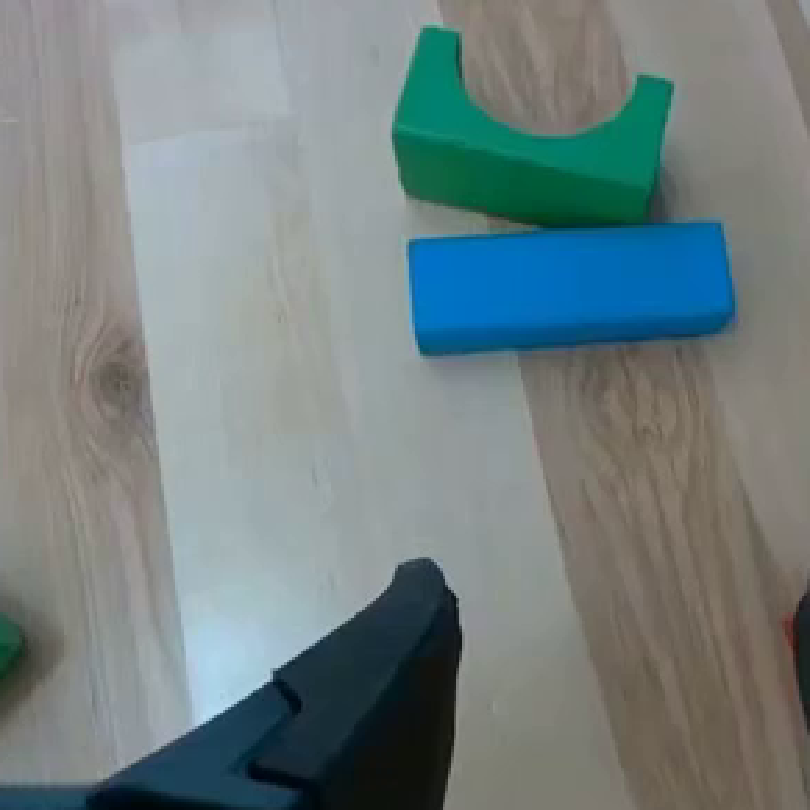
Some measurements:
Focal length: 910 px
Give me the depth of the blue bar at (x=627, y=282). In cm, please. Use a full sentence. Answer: Along the camera's viewing axis, the blue bar at (x=627, y=282) is 21.0 centimetres out.
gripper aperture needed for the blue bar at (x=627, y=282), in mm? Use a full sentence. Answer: Measured across, the blue bar at (x=627, y=282) comes to 27 millimetres.
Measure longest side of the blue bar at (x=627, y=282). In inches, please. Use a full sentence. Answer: Physically, the blue bar at (x=627, y=282) is about 2.9 inches in length.
